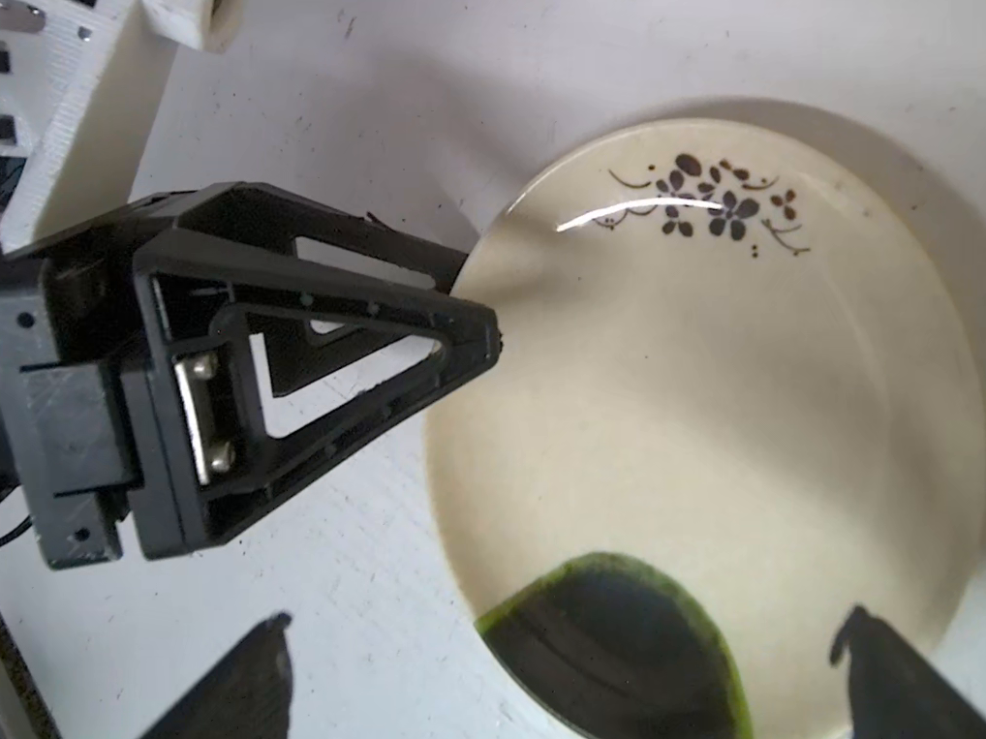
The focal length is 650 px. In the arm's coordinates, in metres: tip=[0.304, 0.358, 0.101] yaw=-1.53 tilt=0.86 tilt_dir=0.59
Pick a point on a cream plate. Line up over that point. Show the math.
Cream plate: pixel (706, 468)
Spot straight below the gripper: (744, 572)
Offset right in the image ≈ -0.008 m
Offset up in the image ≈ 0.023 m
Image right, in the arm's axes = (cos(yaw), sin(yaw)) = (cos(-1.53), sin(-1.53)) = (0.041, -0.999)
Image up, in the arm's axes = (-sin(yaw), cos(yaw)) = (0.999, 0.041)
Move = offset right × image right + offset up × image up = -0.008 × (0.041, -0.999) + 0.023 × (0.999, 0.041) = (0.023, 0.009) m
New position = tip + move = (0.304, 0.358) + (0.023, 0.009) = (0.327, 0.367) m
Distance to move = √(0.023² + 0.009²) = 0.025 m
Lined up before moving (within 0.02 m)? 0.025 ≥ 0.02, so no
